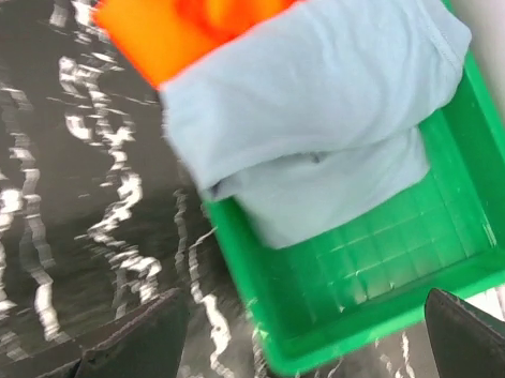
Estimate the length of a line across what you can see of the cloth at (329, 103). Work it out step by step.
True span ≈ 17.1 cm
Endpoints: (277, 15), (386, 199)
Span in pixels = √((386 - 277)² + (199 - 15)²) = 214 px
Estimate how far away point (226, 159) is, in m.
0.257
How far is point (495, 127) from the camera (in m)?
0.338
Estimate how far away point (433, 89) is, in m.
0.333
